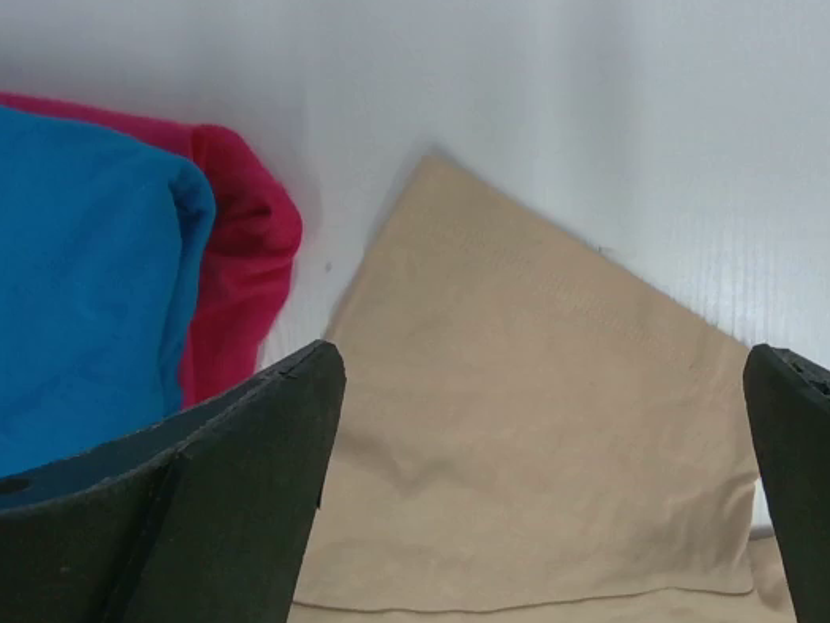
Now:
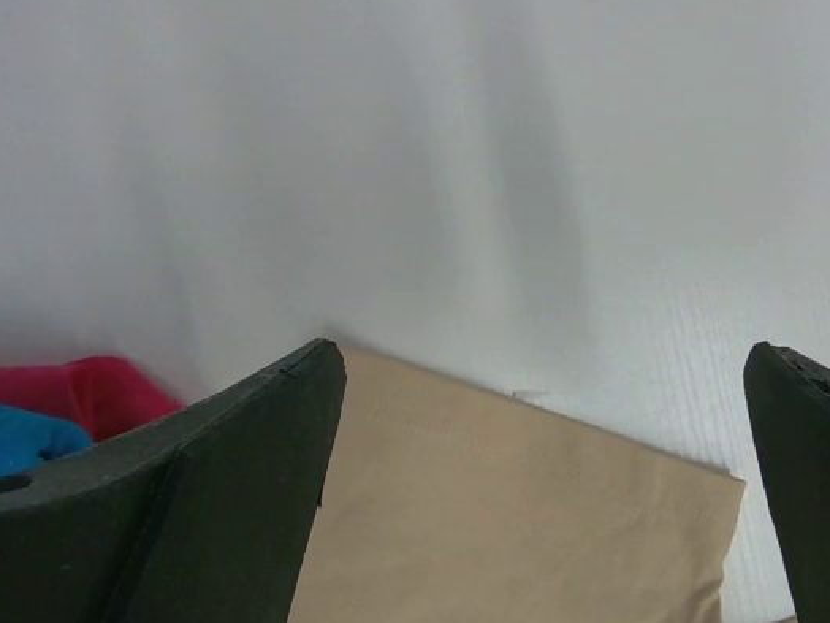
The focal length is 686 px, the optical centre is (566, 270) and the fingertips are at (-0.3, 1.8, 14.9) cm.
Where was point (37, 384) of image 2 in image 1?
[159, 134]
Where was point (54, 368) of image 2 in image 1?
[176, 124]
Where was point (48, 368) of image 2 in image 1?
[170, 123]
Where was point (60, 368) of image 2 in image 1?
[181, 125]
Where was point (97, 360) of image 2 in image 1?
[213, 128]
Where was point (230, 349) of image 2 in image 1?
[337, 146]
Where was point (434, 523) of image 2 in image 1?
[499, 357]
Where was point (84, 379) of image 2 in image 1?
[201, 142]
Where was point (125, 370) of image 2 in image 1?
[238, 143]
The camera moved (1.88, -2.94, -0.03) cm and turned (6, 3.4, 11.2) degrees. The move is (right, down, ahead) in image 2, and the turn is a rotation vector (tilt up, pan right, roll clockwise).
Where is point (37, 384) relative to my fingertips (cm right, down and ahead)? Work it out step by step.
In image 1: (159, 134)
Lens distortion: small
With the camera's turn undone = (159, 134) rotated by (-6, -3.4, -11.2) degrees = (94, 291)
Disparity in y = 291 - 384 = -93 px
Pixels from centre = 291 - 270 = 21 px
Depth = (focal length * move down - pixels from centre * move ahead) / disparity = (686 * (-2.94) - 21 * (-0.03)) / (-93) = (-2016.84 - (-0.63)) / (-93) = -2016.21 / (-93) = 21.7 cm
Right of the camera ~ -17.0 cm
Down from the camera ~ 3.7 cm
Offset = (right, down, depth) - fingertips = (-17.0, 3.7, 21.7) - (-0.3, 1.8, 14.9) = (-16.7, 1.9, 6.8) cm
Between the fingers? no
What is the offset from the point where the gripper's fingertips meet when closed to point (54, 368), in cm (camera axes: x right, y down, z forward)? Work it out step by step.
In image 1: (176, 124)
Lens distortion: small
With the camera's turn undone = (176, 124) rotated by (-6, -3.4, -11.2) degrees = (110, 277)
Disparity in y = 277 - 368 = -91 px
Pixels from centre = 277 - 270 = 7 px
Depth = (focal length * move down - pixels from centre * move ahead) / disparity = (686 * (-2.94) - 7 * (-0.03)) / (-91) = (-2016.84 - (-0.21)) / (-91) = -2016.63 / (-91) = 22.2 cm
Right of the camera ~ -16.8 cm
Down from the camera ~ 3.2 cm
Offset = (right, down, depth) - fingertips = (-16.8, 3.2, 22.2) - (-0.3, 1.8, 14.9) = (-16.5, 1.4, 7.3) cm
Between the fingers? no
